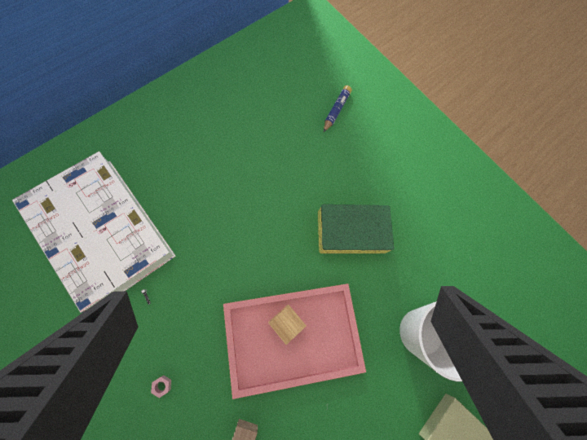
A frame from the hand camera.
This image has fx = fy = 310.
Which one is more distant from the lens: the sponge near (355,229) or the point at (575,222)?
The point at (575,222).
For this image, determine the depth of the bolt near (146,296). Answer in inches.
15.5 inches.
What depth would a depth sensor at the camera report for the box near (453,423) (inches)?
14.5 inches.
